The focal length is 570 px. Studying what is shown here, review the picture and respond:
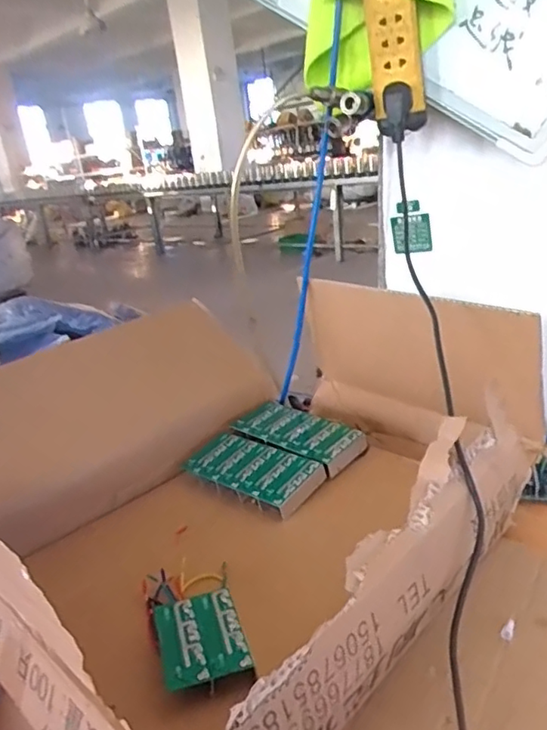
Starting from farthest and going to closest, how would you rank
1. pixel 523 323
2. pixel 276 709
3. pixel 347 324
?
pixel 347 324 → pixel 523 323 → pixel 276 709

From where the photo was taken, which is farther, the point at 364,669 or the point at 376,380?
the point at 376,380

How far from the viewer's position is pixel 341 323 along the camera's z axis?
83.9 cm

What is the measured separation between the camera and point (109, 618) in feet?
1.63

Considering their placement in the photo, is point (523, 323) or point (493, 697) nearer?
point (493, 697)

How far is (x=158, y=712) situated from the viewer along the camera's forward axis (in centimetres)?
41.6

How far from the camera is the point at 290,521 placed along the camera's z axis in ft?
2.05

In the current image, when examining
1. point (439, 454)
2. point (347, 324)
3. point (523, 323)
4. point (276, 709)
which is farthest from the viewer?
point (347, 324)

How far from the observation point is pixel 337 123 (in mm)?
678

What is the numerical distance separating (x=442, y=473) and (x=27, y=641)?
14.14 inches

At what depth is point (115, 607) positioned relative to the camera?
0.51 metres

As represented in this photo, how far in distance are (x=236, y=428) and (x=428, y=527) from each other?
0.34 metres

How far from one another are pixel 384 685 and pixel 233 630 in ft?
0.44

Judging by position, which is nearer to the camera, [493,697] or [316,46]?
[493,697]

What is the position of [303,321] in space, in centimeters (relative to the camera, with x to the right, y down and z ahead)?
(4.3, -6.3, 83.3)

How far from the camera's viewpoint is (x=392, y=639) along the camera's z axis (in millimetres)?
443

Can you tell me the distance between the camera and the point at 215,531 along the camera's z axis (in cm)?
61.6

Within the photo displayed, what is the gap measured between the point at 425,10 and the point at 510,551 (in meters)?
0.60

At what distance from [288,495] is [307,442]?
0.330ft

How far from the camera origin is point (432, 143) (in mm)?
788

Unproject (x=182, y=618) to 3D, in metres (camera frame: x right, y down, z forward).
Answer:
(-0.075, 0.208, 0.472)

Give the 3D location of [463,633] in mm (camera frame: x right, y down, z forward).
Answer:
(168, 238, 509)

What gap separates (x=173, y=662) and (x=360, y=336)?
1.745 ft
